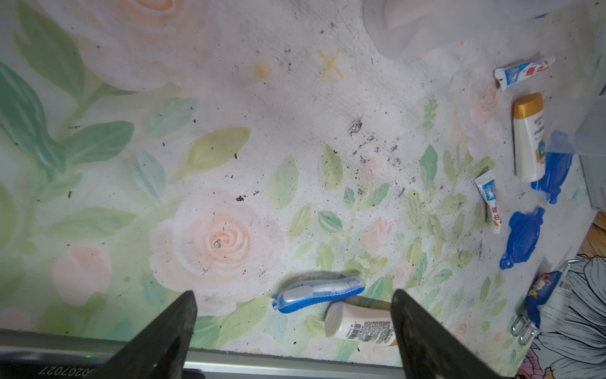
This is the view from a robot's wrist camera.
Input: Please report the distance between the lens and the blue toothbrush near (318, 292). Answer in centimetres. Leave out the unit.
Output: 22
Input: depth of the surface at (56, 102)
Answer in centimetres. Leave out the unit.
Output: 13
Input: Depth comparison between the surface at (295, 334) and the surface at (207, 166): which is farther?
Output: surface at (295, 334)
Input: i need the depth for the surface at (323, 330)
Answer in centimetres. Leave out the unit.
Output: 25
